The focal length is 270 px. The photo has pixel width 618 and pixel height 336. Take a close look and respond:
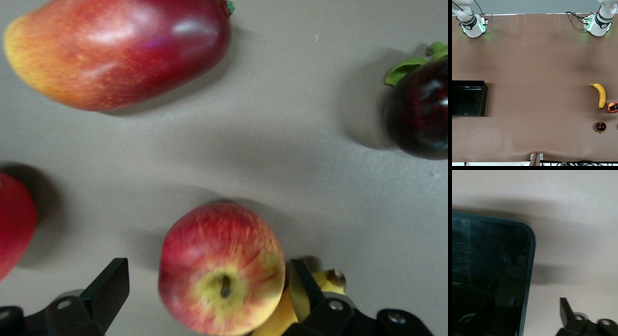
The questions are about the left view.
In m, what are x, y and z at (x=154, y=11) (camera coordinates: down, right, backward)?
(-0.072, -0.032, -0.127)

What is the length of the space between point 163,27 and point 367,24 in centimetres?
13.3

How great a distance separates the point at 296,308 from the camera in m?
0.135

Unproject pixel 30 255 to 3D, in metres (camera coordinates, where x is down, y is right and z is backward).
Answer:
(0.065, -0.144, -0.203)

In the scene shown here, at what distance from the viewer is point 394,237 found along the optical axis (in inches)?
7.82

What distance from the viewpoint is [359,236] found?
0.199m

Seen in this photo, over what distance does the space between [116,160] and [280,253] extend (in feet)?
0.414

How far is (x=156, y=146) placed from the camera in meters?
0.190

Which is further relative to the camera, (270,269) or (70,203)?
(70,203)

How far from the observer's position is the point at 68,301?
4.17 inches

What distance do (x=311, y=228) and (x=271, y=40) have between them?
13.4cm

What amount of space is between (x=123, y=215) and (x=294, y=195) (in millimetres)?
123

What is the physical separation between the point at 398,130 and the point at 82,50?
173 mm

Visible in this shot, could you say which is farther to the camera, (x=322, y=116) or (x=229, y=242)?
(x=322, y=116)

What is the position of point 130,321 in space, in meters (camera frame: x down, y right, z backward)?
(0.120, -0.073, -0.211)

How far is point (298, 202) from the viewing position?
19.5cm

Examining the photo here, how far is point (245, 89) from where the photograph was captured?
0.184 m

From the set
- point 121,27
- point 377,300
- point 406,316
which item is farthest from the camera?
point 377,300

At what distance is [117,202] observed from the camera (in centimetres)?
19.7

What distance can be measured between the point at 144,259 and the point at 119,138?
0.091 m

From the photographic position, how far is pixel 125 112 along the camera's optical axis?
0.187m

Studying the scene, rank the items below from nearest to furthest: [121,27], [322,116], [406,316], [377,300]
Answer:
[406,316] < [121,27] < [322,116] < [377,300]

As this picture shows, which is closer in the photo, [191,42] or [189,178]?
[191,42]
